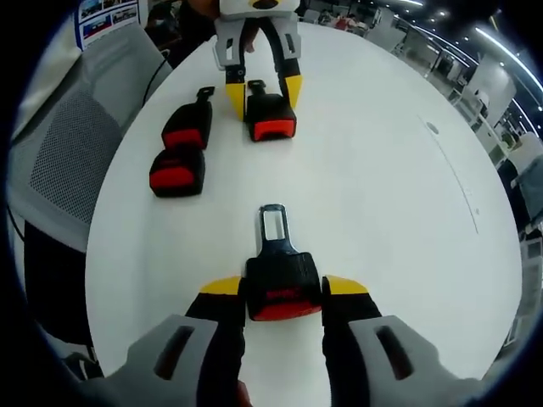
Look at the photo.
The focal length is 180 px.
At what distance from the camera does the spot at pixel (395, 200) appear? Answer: About 17.9 centimetres
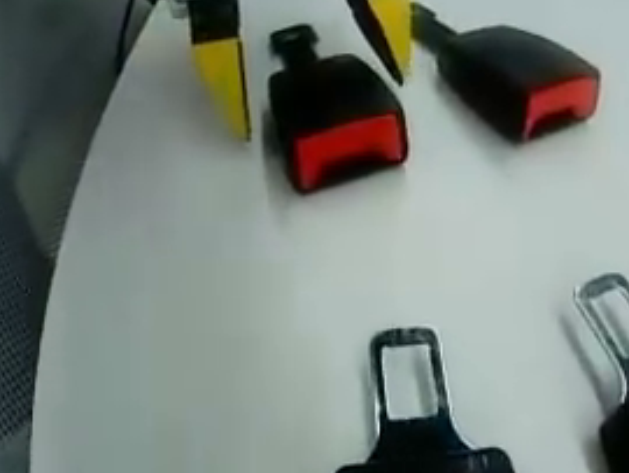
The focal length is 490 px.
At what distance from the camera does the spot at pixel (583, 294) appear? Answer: About 15.2 centimetres
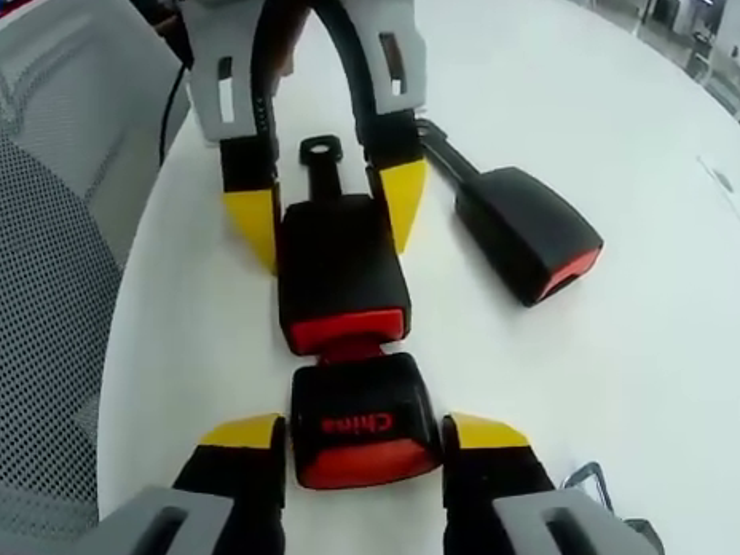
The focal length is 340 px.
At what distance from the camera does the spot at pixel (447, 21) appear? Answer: About 37.8 centimetres
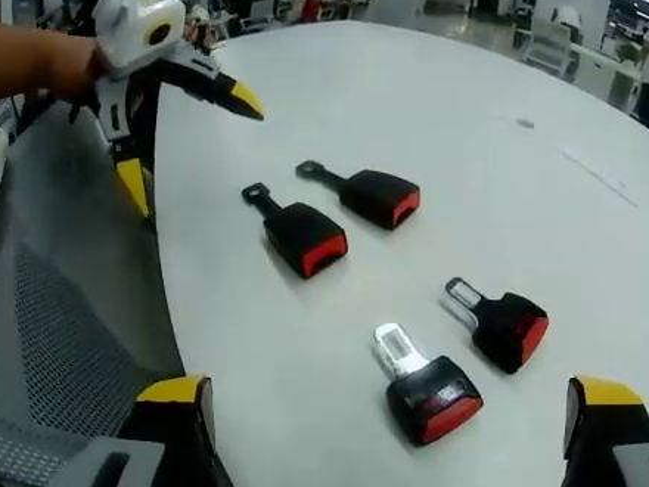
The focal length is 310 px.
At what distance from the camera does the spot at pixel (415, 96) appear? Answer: About 50.9 centimetres
